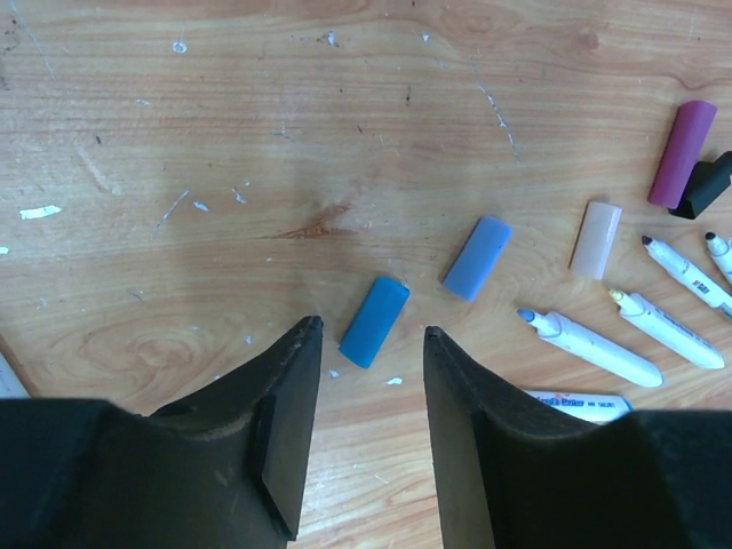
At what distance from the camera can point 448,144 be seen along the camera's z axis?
14.8 centimetres

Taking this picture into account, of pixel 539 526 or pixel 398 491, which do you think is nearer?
pixel 539 526

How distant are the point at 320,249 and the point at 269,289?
0.021 metres

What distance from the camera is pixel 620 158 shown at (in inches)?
7.03

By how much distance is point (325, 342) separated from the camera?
156 mm

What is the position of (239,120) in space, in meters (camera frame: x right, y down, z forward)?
(-0.037, -0.043, 0.122)

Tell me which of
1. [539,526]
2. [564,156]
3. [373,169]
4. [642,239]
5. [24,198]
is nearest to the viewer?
[539,526]

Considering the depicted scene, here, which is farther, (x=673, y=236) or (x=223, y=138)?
(x=673, y=236)

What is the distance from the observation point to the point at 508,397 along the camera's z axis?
0.283 ft

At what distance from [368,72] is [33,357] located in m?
0.124

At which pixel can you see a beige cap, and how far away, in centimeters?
[596, 240], 17.7 centimeters

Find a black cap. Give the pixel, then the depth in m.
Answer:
(707, 189), 0.187 m

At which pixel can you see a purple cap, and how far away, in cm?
[682, 153], 17.8 cm

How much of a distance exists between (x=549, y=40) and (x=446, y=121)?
4.6 centimetres

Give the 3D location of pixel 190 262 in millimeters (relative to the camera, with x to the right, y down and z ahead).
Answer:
(-53, -5, 130)

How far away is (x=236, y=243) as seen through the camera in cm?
13.3

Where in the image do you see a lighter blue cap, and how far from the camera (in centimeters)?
[477,257], 15.8 centimeters

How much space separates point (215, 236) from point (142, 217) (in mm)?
20

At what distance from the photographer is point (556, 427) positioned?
0.068 meters

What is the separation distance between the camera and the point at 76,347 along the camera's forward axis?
0.126m

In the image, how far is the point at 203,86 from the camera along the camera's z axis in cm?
11.5

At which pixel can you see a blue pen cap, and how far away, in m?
[374,321], 0.150 m
